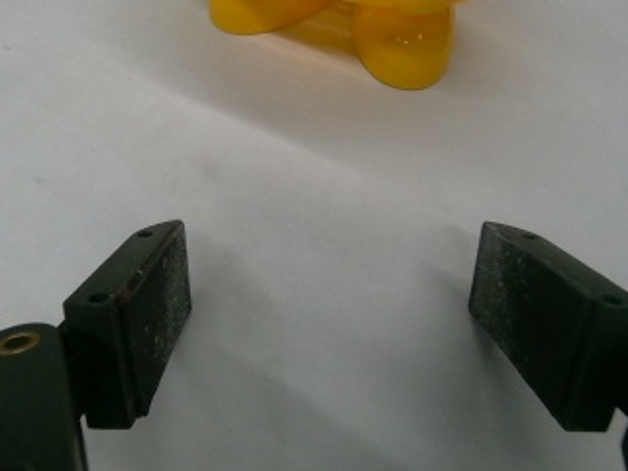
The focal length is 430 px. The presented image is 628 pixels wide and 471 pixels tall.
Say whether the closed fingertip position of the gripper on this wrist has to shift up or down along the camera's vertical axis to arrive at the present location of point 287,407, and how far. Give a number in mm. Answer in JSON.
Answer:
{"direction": "down", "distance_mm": 32}

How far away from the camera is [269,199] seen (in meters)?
0.12

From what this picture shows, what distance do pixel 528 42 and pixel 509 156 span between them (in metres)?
0.06

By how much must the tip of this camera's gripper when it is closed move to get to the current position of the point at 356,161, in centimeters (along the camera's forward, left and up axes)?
(1.4, -0.8, 2.8)

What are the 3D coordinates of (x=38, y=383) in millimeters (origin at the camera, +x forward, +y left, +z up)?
(52, 35, -19)

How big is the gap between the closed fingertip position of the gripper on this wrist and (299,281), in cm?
1.0

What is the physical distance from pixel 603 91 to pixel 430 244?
0.288 feet

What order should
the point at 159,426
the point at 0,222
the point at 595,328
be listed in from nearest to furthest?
1. the point at 595,328
2. the point at 159,426
3. the point at 0,222

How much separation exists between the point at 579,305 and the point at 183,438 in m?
0.08

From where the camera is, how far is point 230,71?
0.14m

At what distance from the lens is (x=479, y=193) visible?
124mm

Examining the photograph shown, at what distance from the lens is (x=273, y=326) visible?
0.10 m

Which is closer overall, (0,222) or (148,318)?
(148,318)

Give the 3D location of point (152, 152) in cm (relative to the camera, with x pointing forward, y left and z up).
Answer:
(12.6, 4.9, 2.5)

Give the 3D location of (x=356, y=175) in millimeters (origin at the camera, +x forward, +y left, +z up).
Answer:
(125, -12, 17)

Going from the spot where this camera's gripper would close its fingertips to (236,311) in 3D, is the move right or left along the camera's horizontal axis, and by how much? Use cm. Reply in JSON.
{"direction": "left", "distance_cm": 2.3}

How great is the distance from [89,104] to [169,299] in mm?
88

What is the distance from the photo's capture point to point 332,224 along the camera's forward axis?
117mm

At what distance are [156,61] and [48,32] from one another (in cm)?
4.4

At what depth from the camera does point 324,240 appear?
114 mm

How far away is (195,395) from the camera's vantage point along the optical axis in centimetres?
9.5

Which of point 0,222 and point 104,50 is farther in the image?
point 104,50

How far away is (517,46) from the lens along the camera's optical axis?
0.505 ft

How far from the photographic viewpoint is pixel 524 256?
0.258ft

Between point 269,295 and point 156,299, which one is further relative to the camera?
point 269,295

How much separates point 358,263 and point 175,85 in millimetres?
85

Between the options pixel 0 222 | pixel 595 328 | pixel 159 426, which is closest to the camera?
pixel 595 328
